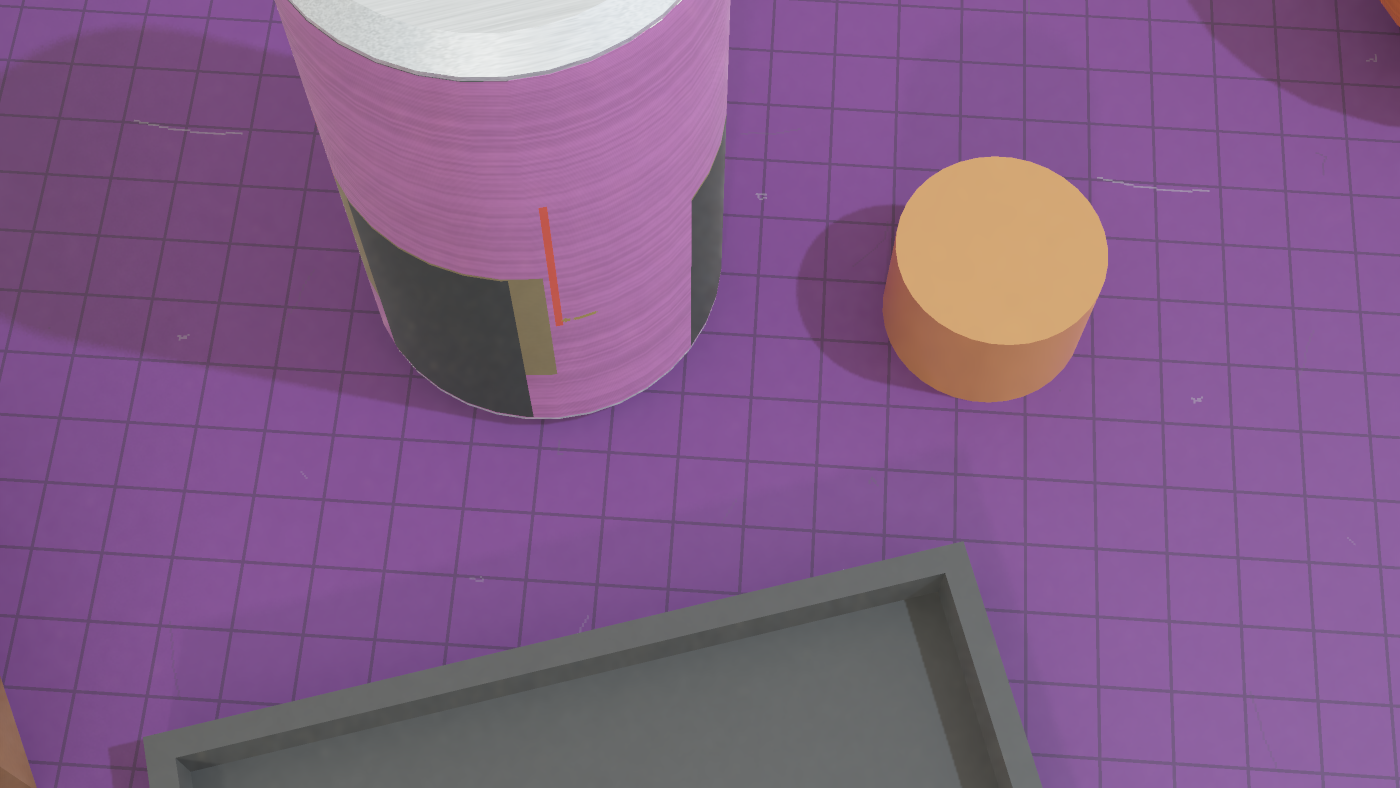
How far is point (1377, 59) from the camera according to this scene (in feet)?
1.28

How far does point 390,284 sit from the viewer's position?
1.059ft

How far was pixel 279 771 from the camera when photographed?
328 mm

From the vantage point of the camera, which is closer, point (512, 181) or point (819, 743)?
point (512, 181)

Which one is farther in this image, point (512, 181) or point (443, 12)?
point (512, 181)

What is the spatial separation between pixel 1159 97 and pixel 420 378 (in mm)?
157

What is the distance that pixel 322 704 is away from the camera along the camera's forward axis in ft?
1.05

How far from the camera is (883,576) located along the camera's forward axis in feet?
1.09

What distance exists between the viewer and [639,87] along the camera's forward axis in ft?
0.86

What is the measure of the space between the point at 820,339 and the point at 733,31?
7.1 centimetres

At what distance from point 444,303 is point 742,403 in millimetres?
68

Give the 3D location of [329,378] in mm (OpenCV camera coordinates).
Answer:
(-69, -3, 360)

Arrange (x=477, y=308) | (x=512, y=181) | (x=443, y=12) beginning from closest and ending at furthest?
(x=443, y=12) → (x=512, y=181) → (x=477, y=308)

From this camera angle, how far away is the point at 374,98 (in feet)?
0.85

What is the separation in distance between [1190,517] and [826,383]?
71 mm

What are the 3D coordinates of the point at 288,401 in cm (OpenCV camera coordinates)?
(-7.6, 0.1, 35.8)

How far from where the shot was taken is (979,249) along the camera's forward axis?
0.34 meters

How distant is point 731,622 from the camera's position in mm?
328

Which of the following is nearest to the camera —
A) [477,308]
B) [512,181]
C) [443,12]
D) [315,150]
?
[443,12]

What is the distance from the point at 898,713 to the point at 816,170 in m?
0.11

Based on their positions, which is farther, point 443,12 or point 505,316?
point 505,316

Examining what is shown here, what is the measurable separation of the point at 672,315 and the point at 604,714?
70 millimetres

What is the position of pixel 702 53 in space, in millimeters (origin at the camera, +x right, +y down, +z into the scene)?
(0, -48, 273)
